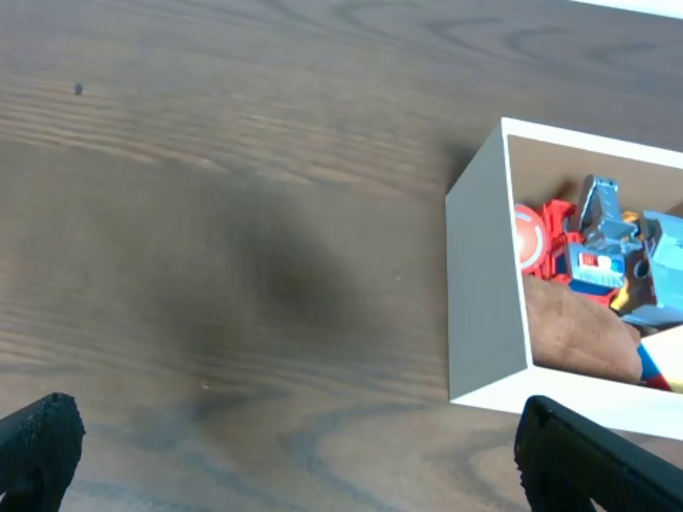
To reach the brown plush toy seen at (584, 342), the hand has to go right.
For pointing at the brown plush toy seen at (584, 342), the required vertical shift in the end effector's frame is down.
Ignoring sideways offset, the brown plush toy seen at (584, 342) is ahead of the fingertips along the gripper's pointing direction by 16.8 cm.
